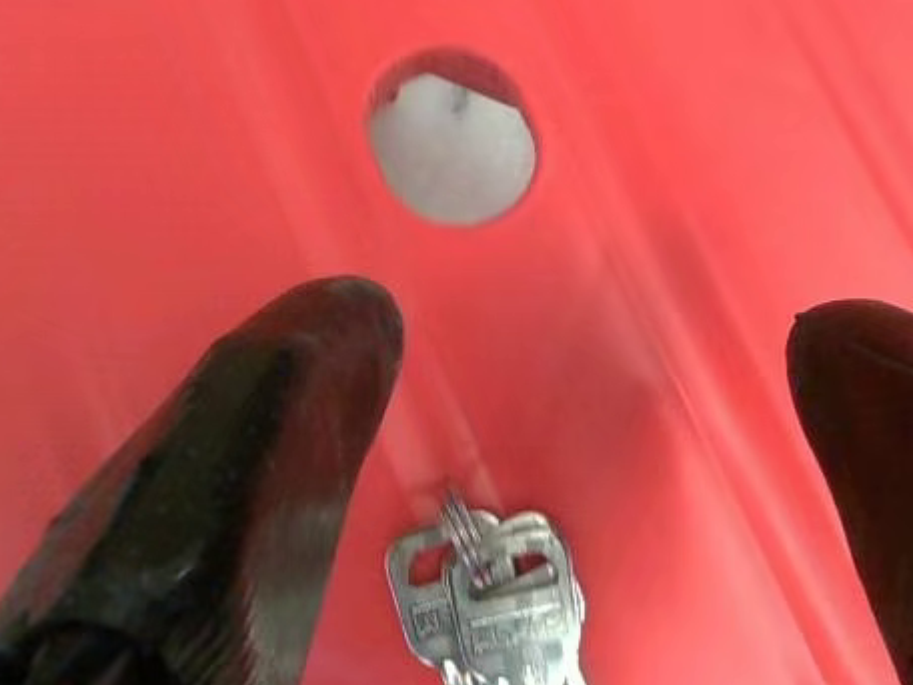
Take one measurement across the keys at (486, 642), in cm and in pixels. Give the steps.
Actual span ≈ 2.4 cm
Endpoints: (421, 661), (585, 615)
Span in pixels = √((585 - 421)² + (661 - 615)²) = 170 px
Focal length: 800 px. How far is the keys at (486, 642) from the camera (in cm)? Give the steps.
Depth = focal length · actual span / span in pixels = 800 · 2.4 / 170 = 11.3 cm
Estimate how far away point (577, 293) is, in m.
0.13
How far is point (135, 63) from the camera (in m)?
0.14
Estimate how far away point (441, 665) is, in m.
0.11
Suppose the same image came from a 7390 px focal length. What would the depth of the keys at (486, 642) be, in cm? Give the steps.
Depth = focal length · actual span / span in pixels = 7390 · 2.4 / 170 = 104.3 cm
